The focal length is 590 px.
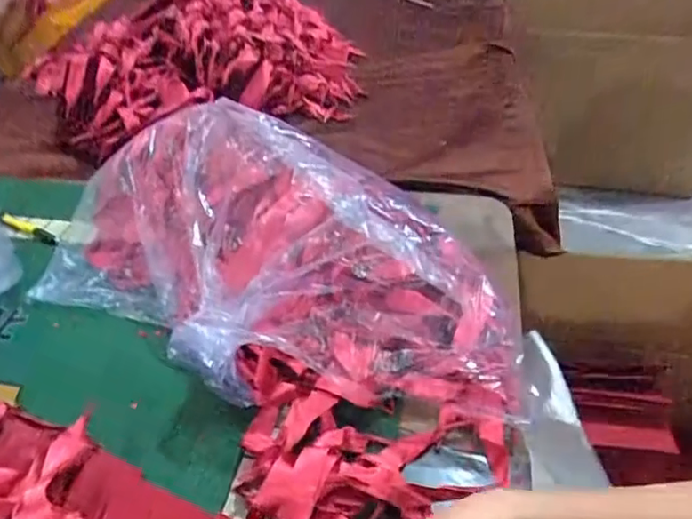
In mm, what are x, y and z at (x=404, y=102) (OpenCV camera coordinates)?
(106, -286, 1079)

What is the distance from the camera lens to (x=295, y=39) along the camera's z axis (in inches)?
40.75

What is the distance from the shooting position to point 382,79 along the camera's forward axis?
105.9 centimetres

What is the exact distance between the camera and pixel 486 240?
69.5cm

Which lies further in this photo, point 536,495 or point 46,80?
point 46,80

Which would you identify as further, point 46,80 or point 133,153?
point 46,80

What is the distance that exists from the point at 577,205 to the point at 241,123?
1.071 m

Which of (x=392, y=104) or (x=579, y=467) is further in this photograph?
(x=392, y=104)

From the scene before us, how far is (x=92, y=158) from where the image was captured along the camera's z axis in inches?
35.10

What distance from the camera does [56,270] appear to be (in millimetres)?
665

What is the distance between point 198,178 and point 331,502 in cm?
32.4

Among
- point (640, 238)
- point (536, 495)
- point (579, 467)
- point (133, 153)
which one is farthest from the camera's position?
point (640, 238)

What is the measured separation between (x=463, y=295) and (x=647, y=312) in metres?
0.397

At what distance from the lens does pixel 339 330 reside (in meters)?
0.535

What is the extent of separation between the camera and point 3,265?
627 millimetres

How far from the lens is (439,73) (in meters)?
1.051

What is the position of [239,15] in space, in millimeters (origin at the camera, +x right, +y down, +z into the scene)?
(-179, -410, 996)

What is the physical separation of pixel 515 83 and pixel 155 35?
75.5 centimetres

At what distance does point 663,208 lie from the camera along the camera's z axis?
4.575ft

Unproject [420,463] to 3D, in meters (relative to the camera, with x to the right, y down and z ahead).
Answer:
(0.060, 0.166, 0.478)

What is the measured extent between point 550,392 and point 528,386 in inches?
1.12

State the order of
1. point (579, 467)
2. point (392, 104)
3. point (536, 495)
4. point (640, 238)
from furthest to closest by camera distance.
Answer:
point (640, 238) → point (392, 104) → point (579, 467) → point (536, 495)

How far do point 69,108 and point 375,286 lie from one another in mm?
636
